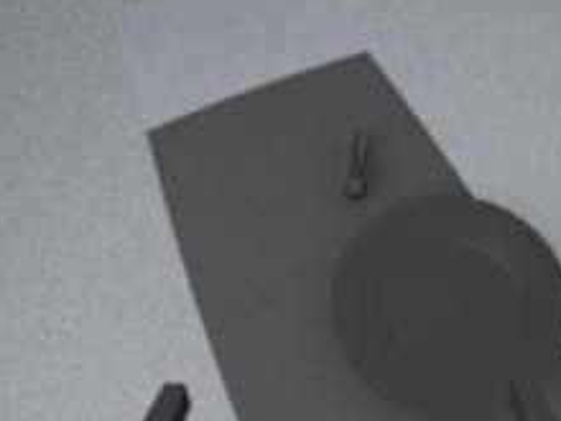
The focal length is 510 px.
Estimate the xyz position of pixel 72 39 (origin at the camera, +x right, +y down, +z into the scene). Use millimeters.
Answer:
(-1013, -831, 2258)

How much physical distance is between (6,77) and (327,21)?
2.180 metres

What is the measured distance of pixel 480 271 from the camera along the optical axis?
378 millimetres

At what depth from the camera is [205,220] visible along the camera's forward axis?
0.451 meters

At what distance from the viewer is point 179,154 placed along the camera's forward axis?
1.643ft

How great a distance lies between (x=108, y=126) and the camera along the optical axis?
72.84 inches

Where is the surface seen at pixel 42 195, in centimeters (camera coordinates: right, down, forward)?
(-86.4, -7.5, 172.6)

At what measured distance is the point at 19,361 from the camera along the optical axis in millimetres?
1384

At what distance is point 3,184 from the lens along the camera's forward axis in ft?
5.908

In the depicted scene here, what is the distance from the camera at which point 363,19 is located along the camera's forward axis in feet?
1.916

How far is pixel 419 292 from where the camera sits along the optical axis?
377 mm
